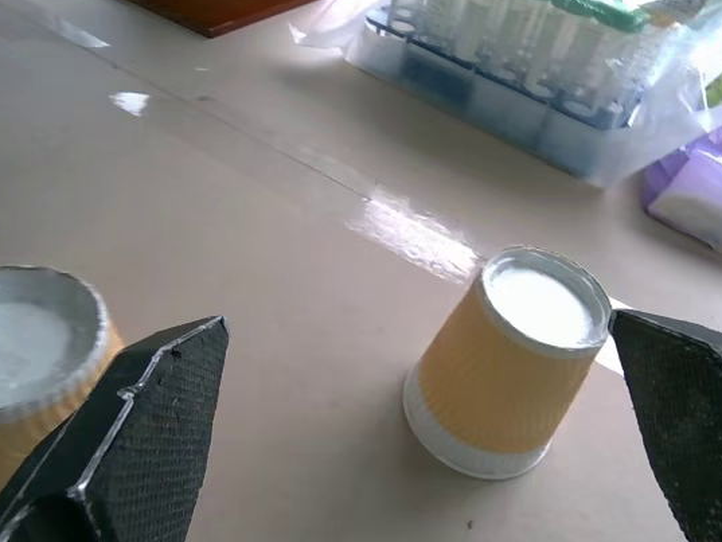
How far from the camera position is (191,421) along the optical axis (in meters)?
0.082

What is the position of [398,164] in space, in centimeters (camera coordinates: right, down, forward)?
(2.8, -7.9, 39.3)

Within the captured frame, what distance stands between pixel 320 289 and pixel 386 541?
131mm

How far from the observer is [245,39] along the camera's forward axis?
494 millimetres

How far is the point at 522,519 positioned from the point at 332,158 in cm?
26.4

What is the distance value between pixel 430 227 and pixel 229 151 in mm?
150

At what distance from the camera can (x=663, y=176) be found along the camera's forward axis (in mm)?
378

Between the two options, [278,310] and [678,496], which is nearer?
[678,496]

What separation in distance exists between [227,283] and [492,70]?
0.936 ft

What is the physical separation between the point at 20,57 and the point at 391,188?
0.992 ft

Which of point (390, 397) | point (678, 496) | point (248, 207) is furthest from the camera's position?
point (248, 207)

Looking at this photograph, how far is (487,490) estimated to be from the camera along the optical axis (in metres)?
0.221

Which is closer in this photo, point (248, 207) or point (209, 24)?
point (248, 207)

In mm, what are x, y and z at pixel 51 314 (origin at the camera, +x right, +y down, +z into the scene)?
(-93, 13, 159)

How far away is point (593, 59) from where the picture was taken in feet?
1.242

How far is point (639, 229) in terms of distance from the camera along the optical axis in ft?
1.225

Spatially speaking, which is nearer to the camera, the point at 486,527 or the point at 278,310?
the point at 486,527

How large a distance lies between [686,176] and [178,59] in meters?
0.403

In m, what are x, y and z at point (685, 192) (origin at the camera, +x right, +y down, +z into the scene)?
(0.226, -0.054, 0.363)

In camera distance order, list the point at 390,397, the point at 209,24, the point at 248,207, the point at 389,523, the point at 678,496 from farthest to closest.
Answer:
the point at 209,24 > the point at 248,207 > the point at 390,397 > the point at 389,523 > the point at 678,496

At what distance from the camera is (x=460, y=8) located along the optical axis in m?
0.419

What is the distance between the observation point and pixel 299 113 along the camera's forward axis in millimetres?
419

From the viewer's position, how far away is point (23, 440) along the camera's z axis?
144mm
